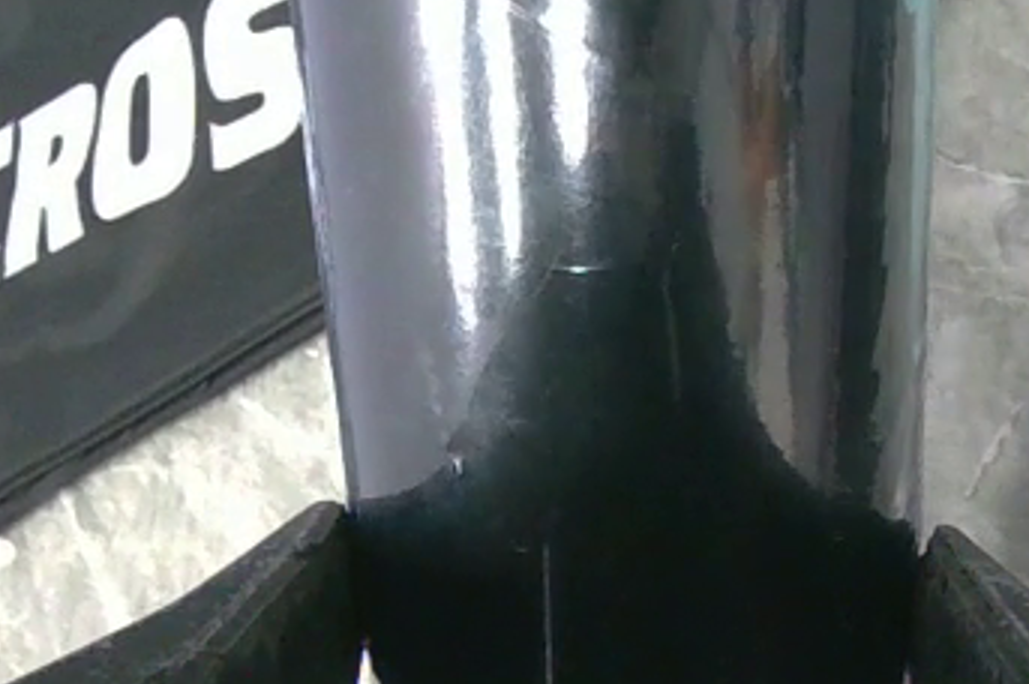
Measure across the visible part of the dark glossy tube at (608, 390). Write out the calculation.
Actual size: about 5.8 cm
Edges: (340, 390), (916, 390)
Apparent size = 916 - 340 = 576 px
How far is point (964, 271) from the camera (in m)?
0.257
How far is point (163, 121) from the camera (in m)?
0.368
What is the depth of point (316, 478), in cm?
33.7
